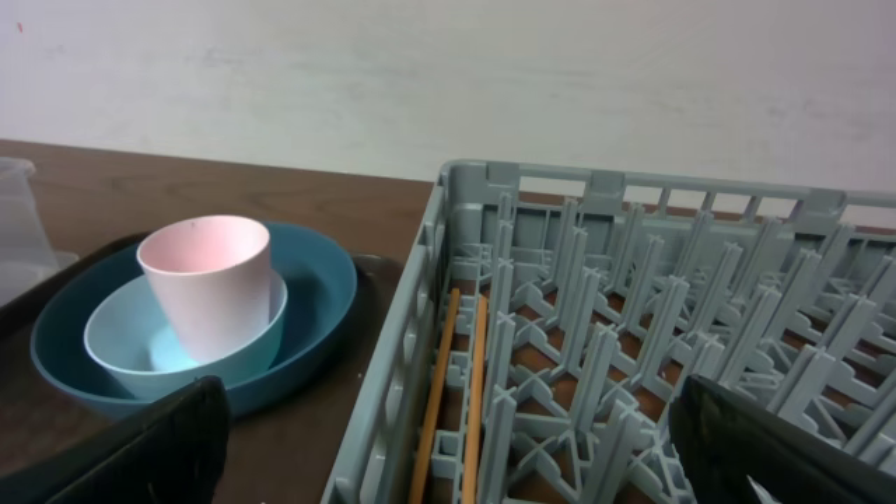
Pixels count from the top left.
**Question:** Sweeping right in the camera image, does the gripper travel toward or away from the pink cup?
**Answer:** Away from.

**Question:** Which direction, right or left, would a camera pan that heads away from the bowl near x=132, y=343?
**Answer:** Right.

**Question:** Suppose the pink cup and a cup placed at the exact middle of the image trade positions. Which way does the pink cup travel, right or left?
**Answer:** Right.

